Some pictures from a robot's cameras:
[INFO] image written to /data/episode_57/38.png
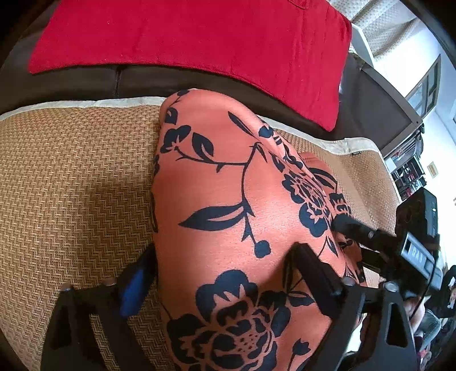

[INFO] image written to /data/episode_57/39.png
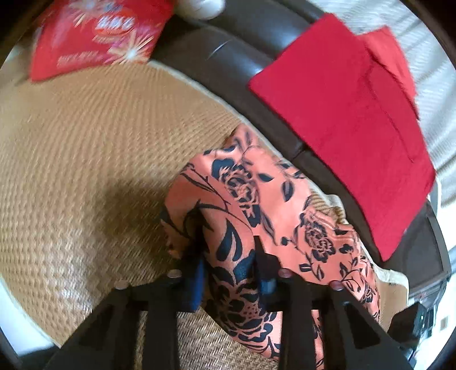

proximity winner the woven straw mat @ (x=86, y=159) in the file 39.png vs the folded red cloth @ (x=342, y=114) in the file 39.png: The woven straw mat
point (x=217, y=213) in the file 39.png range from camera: 8.8 cm
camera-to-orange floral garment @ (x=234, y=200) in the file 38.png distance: 10.3 cm
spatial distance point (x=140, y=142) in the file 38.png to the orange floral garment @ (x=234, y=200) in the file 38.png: 15.2 cm
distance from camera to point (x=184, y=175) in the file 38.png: 10.7 cm
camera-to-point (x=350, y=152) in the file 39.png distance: 37.8 cm
